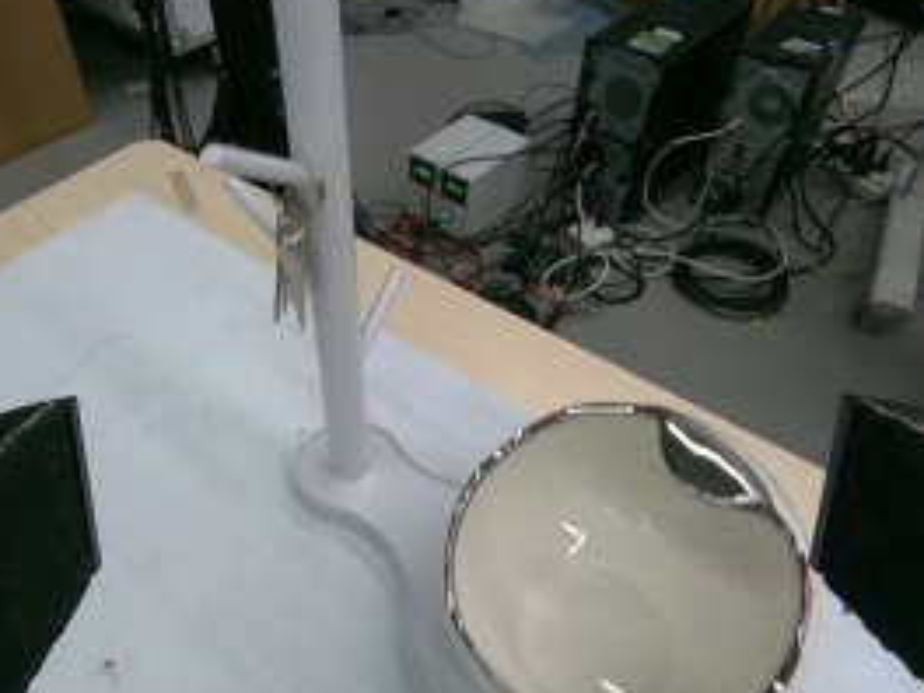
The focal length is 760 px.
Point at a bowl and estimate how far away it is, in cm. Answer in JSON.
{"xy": [624, 568], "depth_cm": 32.8}
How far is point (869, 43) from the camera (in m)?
2.074
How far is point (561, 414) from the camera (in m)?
0.300
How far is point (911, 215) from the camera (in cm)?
153.3
